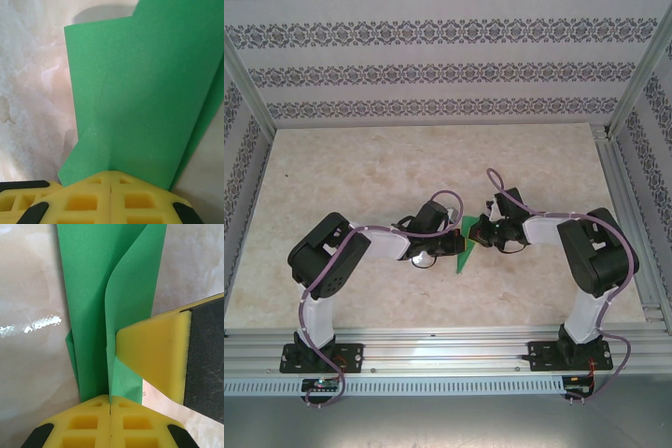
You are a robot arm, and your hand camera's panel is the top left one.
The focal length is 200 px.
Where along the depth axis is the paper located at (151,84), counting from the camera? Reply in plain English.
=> Approximately 6.8 cm.
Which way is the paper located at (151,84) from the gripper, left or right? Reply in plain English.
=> Hmm, right.
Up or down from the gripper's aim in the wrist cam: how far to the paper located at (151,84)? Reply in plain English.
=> Go 5.0 cm up.
